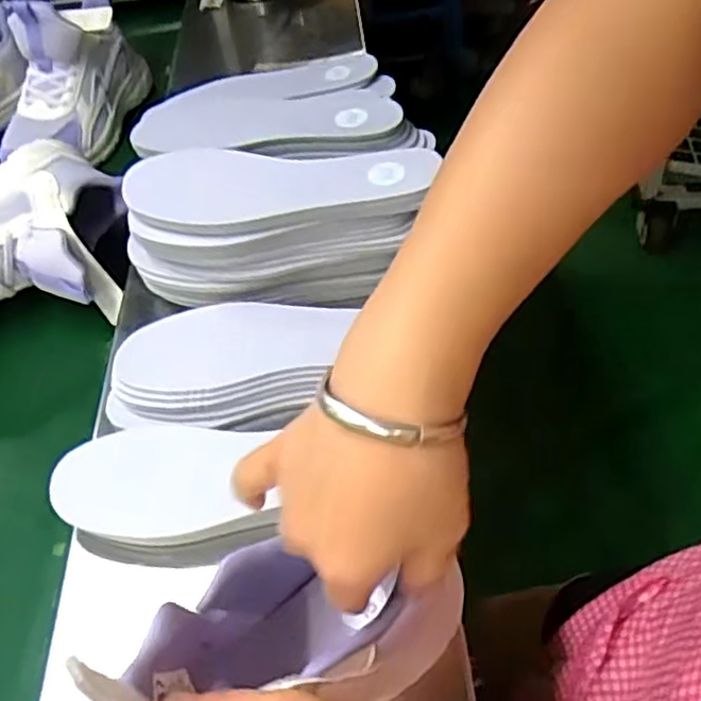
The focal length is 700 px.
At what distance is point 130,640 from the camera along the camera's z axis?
0.425m

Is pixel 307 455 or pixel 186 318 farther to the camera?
pixel 186 318

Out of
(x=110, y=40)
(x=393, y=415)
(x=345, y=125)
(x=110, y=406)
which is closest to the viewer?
(x=393, y=415)

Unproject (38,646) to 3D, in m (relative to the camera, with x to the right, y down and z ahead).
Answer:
(-0.196, 0.186, 0.434)

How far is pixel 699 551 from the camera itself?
1.527 ft

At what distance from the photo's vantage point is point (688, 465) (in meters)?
1.289

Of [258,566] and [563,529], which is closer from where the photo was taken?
[258,566]

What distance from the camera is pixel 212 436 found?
45.5 centimetres

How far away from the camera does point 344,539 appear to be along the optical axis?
0.250 meters

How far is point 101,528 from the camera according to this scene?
422 mm

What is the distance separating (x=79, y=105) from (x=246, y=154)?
0.337 meters

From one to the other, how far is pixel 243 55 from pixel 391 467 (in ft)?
3.081

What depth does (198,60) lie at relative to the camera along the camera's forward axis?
1.144 metres

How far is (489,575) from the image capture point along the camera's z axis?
1.208m

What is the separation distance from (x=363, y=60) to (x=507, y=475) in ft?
2.639

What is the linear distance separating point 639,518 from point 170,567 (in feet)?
3.445

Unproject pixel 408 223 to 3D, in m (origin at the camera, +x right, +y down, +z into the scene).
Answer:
(0.042, -0.091, 0.511)

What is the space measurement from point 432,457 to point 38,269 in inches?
17.82

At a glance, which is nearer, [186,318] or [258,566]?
[258,566]

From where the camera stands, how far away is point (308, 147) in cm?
55.0

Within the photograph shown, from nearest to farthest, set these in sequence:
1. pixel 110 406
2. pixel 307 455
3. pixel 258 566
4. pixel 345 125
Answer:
pixel 307 455 → pixel 258 566 → pixel 110 406 → pixel 345 125

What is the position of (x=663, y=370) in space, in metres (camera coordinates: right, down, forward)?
(0.582, 0.037, 1.318)

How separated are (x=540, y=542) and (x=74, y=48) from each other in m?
1.039
